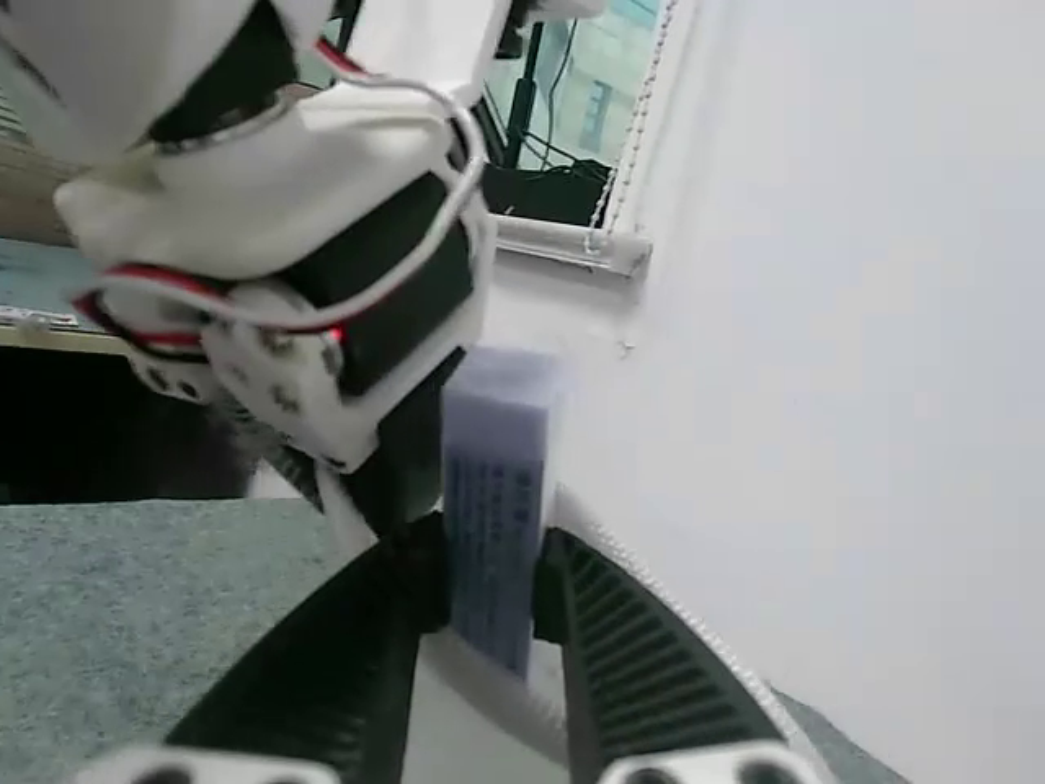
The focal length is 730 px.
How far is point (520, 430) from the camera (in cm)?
11.3
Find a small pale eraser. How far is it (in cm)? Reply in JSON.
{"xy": [502, 399], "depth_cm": 11.2}
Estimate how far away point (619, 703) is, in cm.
8.6
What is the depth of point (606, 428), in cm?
64.4
